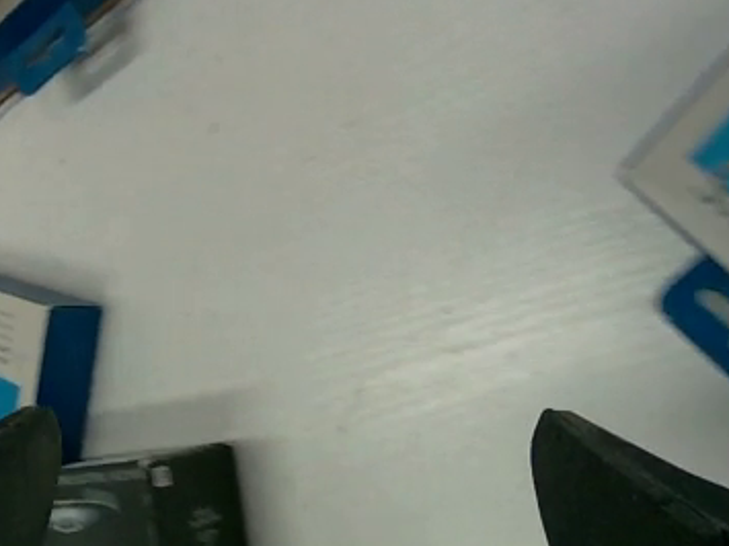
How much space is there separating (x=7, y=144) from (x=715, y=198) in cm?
35.0

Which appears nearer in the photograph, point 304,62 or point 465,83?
point 465,83

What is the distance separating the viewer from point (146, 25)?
0.375m

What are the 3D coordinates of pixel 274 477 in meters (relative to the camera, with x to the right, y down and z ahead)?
(-0.038, 0.085, 0.330)

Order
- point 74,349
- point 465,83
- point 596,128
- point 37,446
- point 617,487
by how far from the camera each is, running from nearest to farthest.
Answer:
1. point 617,487
2. point 37,446
3. point 596,128
4. point 465,83
5. point 74,349

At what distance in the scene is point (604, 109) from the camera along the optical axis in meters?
0.276

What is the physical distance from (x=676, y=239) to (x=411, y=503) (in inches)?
5.16

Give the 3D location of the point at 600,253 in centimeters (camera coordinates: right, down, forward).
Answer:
(7.7, -0.6, 27.4)

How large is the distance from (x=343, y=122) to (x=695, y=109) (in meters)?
0.136

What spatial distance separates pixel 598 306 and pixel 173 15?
229 mm

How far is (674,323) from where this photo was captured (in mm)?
237

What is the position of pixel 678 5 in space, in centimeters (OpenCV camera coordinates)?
(9.9, -8.4, 26.7)

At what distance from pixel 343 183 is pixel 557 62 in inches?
3.55

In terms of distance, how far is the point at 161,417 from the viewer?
0.361m

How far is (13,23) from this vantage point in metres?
0.358

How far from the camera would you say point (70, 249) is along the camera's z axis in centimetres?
39.4

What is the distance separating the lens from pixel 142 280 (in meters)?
0.370

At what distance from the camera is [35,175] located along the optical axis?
40.8 centimetres

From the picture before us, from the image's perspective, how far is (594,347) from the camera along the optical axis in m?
0.273

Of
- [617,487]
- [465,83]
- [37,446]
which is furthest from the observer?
[465,83]

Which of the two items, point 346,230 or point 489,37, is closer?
point 489,37

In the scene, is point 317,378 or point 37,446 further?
point 317,378

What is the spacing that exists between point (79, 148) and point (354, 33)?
158mm
